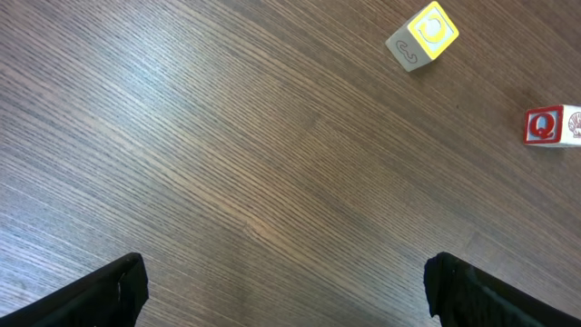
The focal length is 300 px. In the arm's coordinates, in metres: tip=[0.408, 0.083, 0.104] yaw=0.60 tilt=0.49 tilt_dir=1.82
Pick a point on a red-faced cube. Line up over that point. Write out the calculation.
Red-faced cube: pixel (554, 122)
Going straight down, the gripper lands at: (260, 211)
Offset right in the picture ≈ 0.226 m
Offset up in the picture ≈ 0.070 m
Picture right, in the arm's axes = (cos(yaw), sin(yaw)) = (cos(0.60), sin(0.60)) = (0.825, 0.565)
Picture up, in the arm's axes = (-sin(yaw), cos(yaw)) = (-0.565, 0.825)
Move = offset right × picture right + offset up × picture up = 0.226 × (0.825, 0.565) + 0.070 × (-0.565, 0.825) = (0.147, 0.185) m
Goal = tip + move = (0.408, 0.083) + (0.147, 0.185) = (0.555, 0.268) m
Length of the move = √(0.147² + 0.185²) = 0.236 m
Lined up already (within 0.02 m)? 0.236 ≥ 0.02, so no
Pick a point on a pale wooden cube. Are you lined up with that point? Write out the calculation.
Pale wooden cube: pixel (424, 36)
Going straight down, the gripper lands at: (260, 211)
Offset right in the picture ≈ 0.107 m
Offset up in the picture ≈ 0.121 m
Picture right, in the arm's axes = (cos(yaw), sin(yaw)) = (cos(0.60), sin(0.60)) = (0.825, 0.565)
Picture up, in the arm's axes = (-sin(yaw), cos(yaw)) = (-0.565, 0.825)
Move = offset right × picture right + offset up × picture up = 0.107 × (0.825, 0.565) + 0.121 × (-0.565, 0.825) = (0.020, 0.160) m
Goal = tip + move = (0.408, 0.083) + (0.020, 0.160) = (0.428, 0.243) m
Length of the move = √(0.020² + 0.160²) = 0.161 m
Lined up (within 0.02 m)? 0.161 ≥ 0.02, so no
